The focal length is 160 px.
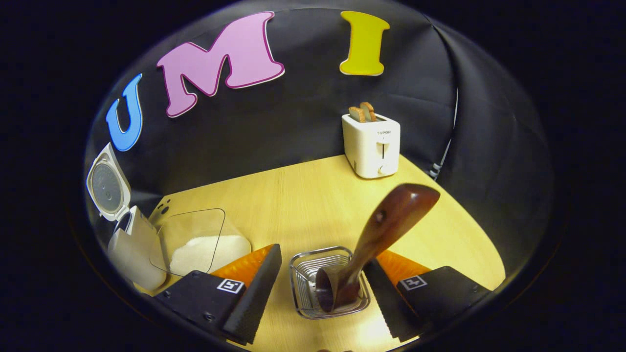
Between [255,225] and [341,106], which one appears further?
[341,106]

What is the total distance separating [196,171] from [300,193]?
427mm

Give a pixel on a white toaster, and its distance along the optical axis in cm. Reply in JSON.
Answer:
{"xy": [371, 144], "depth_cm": 34.4}

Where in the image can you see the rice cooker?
(129,249)

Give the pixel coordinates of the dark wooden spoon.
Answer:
[386,225]

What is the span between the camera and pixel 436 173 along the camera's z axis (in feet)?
1.72

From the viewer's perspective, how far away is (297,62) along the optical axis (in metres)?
0.29

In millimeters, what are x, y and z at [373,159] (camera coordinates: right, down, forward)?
(148, -60, 367)

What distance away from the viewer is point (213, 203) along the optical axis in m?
0.44

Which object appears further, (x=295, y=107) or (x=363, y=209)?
(x=295, y=107)

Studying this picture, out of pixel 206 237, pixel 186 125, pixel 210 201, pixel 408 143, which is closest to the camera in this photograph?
pixel 206 237

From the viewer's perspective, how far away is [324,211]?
0.35m

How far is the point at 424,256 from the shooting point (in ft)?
0.66

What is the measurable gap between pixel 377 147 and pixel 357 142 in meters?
0.05

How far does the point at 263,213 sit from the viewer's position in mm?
374

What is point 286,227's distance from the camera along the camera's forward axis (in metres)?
0.33

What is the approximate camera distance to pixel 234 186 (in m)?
0.51

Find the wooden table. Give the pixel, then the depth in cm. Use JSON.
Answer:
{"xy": [303, 196], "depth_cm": 40.7}

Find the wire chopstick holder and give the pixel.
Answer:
(305, 274)

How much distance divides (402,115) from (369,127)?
9.47 inches

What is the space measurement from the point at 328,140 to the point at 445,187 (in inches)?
20.66

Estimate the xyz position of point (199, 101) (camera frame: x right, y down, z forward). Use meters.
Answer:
(-0.314, -0.247, 0.289)
